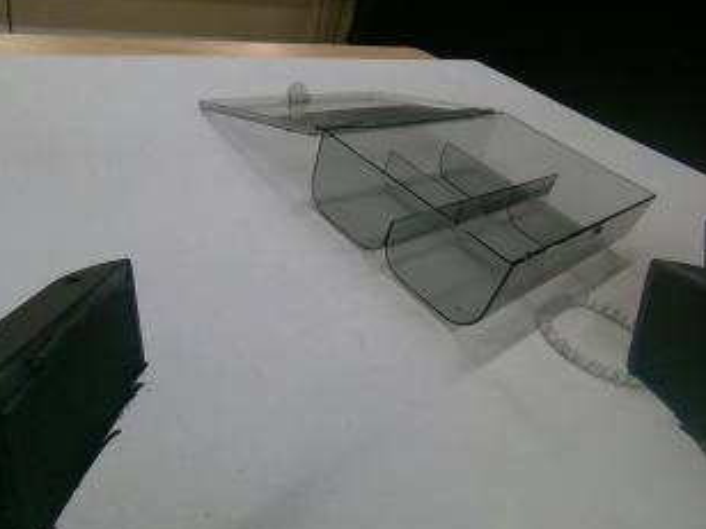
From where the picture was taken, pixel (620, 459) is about 19.7 cm away.
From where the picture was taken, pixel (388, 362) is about 20.2 cm away.
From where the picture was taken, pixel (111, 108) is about 30.6 cm away.
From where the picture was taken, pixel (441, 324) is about 23.1 cm away.
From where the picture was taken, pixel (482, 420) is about 19.2 cm away.
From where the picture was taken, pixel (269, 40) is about 175.1 cm away.
